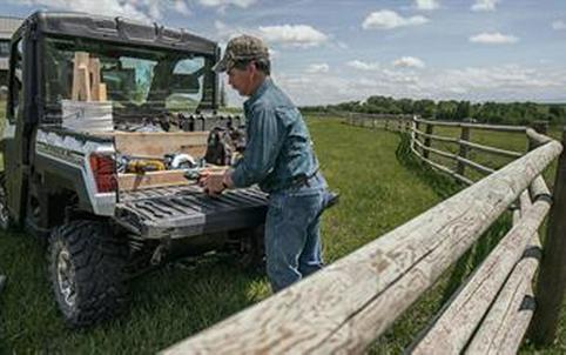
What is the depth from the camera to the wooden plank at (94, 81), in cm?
491.8
